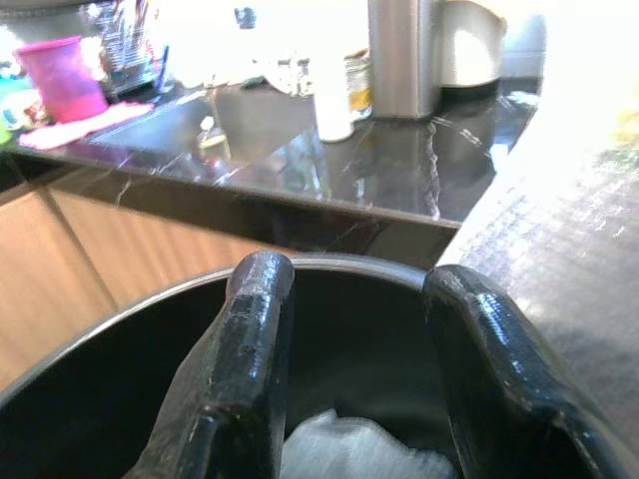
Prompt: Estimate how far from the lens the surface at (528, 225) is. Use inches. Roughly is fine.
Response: About 8 inches.

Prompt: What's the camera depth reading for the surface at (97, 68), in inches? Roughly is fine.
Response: 40 inches or so.

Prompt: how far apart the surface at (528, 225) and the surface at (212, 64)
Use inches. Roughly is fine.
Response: It comes to 41 inches.

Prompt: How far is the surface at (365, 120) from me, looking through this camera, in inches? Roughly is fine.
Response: The surface at (365, 120) sits about 27 inches away.

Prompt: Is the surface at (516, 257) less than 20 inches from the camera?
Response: yes

